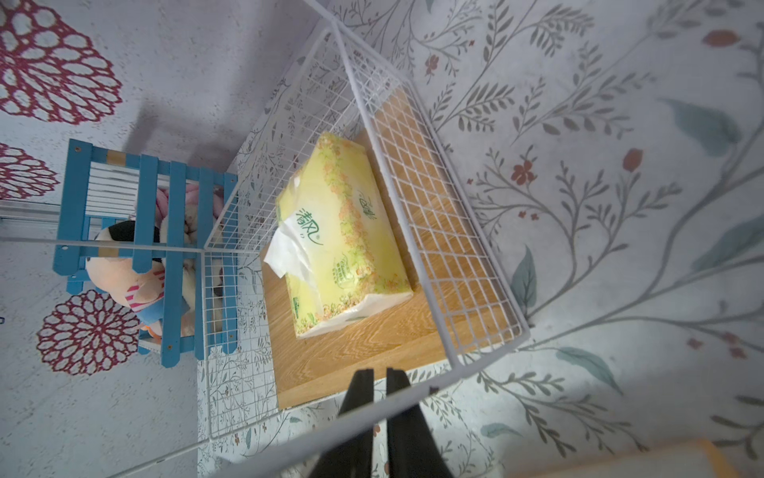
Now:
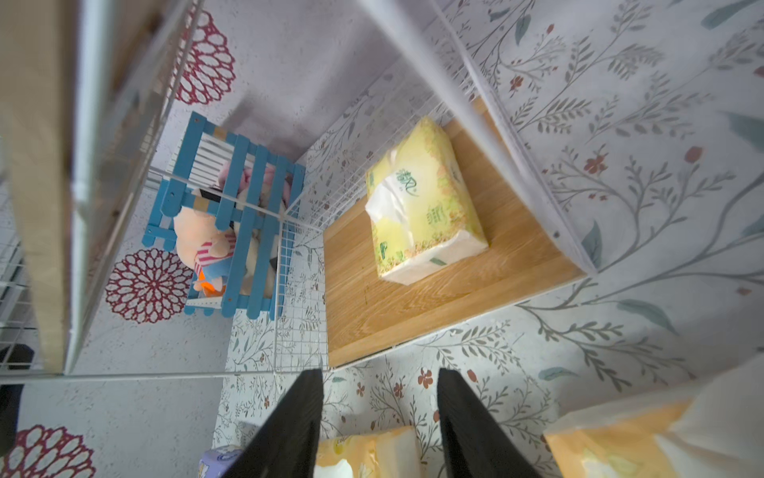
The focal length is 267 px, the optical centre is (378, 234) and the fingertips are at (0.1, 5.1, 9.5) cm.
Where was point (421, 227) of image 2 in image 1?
[327, 286]
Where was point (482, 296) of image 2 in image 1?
[412, 350]
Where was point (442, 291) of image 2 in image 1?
[373, 339]
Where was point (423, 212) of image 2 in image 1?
[328, 266]
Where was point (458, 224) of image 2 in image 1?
[366, 285]
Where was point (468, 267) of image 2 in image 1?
[396, 313]
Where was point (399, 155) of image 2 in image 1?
[301, 185]
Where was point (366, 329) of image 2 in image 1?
[308, 372]
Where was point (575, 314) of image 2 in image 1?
[513, 361]
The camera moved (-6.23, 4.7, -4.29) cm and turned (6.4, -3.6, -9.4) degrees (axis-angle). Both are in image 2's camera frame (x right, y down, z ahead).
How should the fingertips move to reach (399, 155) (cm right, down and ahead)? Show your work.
Match in image 1: (301, 185)
Lens distortion: small
Without the rotation = (301, 185) rotated by (-6.4, 3.6, 9.4) degrees = (326, 206)
Disparity in x = 326 − 399 = -73 px
Pixels from centre = 326 − 378 = -52 px
Depth = (focal length × move right − pixels from centre × move ahead) / disparity = (267 × (-6.23) − (-52) × (-4.29)) / (-73) = (-1663.41 − 223.08) / (-73) = -1886.49 / (-73) = 25.8 cm
Right of the camera ≈ 2.0 cm
Down from the camera ≈ -7.1 cm
From the fingertips = (right, down, depth) − fingertips = (2.0, -7.1, 25.8) − (0.1, 5.1, 9.5) = (1.9, -12.2, 16.3) cm
Would closing now pinch that exact spot? no
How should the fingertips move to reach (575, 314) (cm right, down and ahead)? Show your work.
Match in image 1: (513, 361)
Lens distortion: small
Without the rotation = (513, 361) rotated by (-6.4, 3.6, 9.4) degrees = (517, 430)
Disparity in y = 430 − 314 = 116 px
Pixels from centre = 430 − 234 = 196 px
Depth = (focal length × move down − pixels from centre × move ahead) / disparity = (267 × 4.7 − 196 × (-4.29)) / 116 = (1254.9 − (-840.84)) / 116 = 2095.74 / 116 = 18.1 cm
Right of the camera ≈ 13.4 cm
Down from the camera ≈ 5.0 cm
From the fingertips = (right, down, depth) − fingertips = (13.4, 5.0, 18.1) − (0.1, 5.1, 9.5) = (13.3, -0.1, 8.6) cm
Would closing now pinch that exact spot? no
